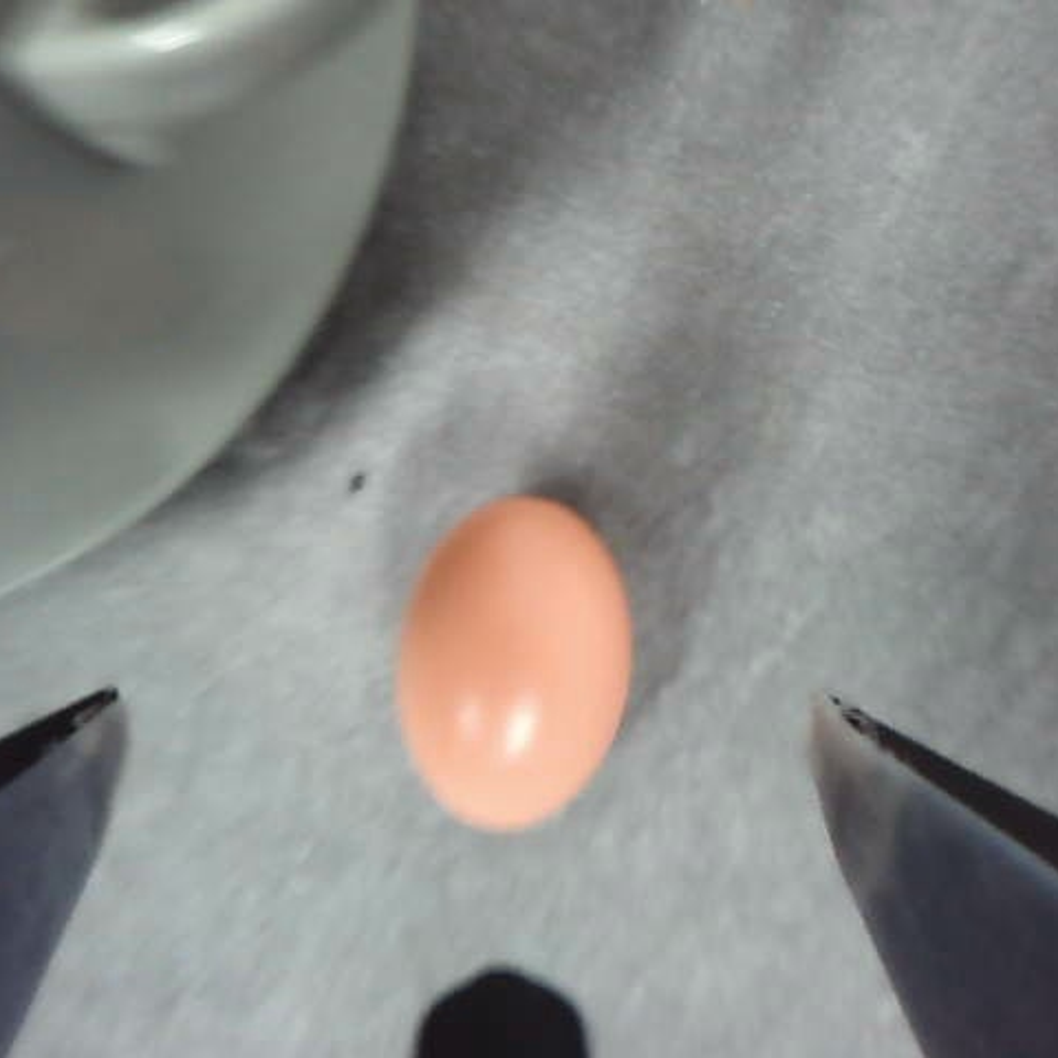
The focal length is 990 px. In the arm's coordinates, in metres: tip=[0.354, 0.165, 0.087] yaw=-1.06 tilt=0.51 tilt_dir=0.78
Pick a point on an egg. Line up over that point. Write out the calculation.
Egg: at (514, 660)
Where the gripper would land: (518, 702)
Error right in the picture: about -0.001 m
Error up in the picture: about 0.007 m
Picture right, in the arm's axes = (cos(yaw), sin(yaw)) = (cos(-1.06), sin(-1.06)) = (0.489, -0.872)
Picture up, in the arm's axes = (-sin(yaw), cos(yaw)) = (0.872, 0.489)
Move = error right * picture right + error up * picture up = -0.001 * (0.489, -0.872) + 0.007 * (0.872, 0.489) = (0.006, 0.004) m
New position = tip + move = (0.354, 0.165) + (0.006, 0.004) = (0.360, 0.169) m
Distance to move = sqrt(0.006^2 + 0.004^2) = 0.007 m
Already lined up (within 0.02 m)? 0.007 < 0.02, so yes
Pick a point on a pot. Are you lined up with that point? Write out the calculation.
Pot: at (31, 287)
Where the gripper would land: (518, 702)
Error right in the picture: about -0.052 m
Error up in the picture: about 0.052 m
Picture right, in the arm's axes = (cos(yaw), sin(yaw)) = (cos(-1.06), sin(-1.06)) = (0.489, -0.872)
Picture up, in the arm's axes = (-sin(yaw), cos(yaw)) = (0.872, 0.489)
Move = error right * picture right + error up * picture up = -0.052 * (0.489, -0.872) + 0.052 * (0.872, 0.489) = (0.020, 0.071) m
New position = tip + move = (0.354, 0.165) + (0.020, 0.071) = (0.374, 0.236) m
Distance to move = sqrt(0.020^2 + 0.071^2) = 0.074 m
Lined up (within 0.02 m)? 0.074 >= 0.02, so no
